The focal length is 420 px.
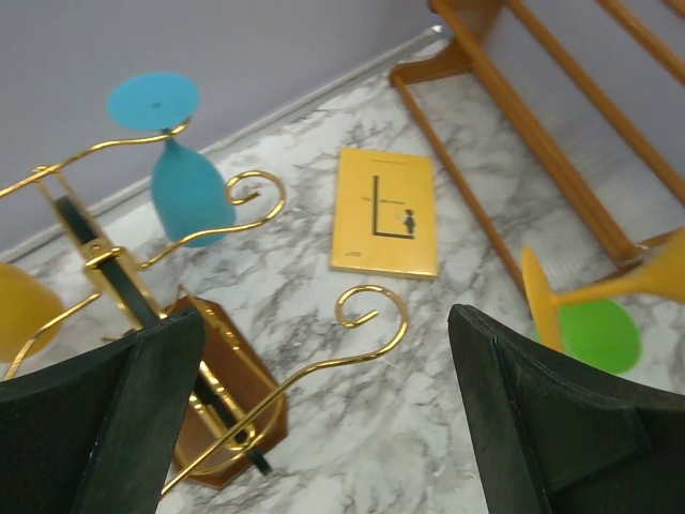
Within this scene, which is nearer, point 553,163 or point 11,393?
point 11,393

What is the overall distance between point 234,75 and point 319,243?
276mm

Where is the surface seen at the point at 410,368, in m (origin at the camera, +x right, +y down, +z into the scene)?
(0.081, 0.134, 0.529)

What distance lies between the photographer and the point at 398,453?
481mm

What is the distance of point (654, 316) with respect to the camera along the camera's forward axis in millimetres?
601

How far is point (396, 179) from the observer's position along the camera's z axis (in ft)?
2.136

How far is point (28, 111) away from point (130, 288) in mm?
354

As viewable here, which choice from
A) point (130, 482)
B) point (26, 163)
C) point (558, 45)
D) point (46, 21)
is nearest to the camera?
point (130, 482)

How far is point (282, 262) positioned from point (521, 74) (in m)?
0.500

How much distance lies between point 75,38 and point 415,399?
1.807 feet

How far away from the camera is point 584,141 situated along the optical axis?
650mm

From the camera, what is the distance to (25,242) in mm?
557

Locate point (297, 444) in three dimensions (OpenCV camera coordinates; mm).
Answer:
(-56, 207, 474)

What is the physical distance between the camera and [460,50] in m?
0.757

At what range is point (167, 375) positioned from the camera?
117 millimetres

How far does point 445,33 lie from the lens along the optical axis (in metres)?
0.856

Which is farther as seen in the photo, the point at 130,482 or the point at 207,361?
the point at 207,361
